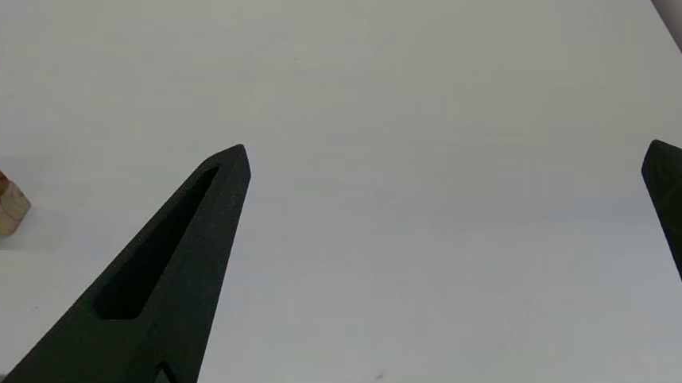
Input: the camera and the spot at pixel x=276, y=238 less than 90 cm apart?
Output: yes
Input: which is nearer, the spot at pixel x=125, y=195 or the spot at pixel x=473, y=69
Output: the spot at pixel x=125, y=195
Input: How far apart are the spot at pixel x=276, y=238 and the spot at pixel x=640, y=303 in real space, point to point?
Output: 26.7 cm
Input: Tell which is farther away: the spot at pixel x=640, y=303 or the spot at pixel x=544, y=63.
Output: the spot at pixel x=544, y=63
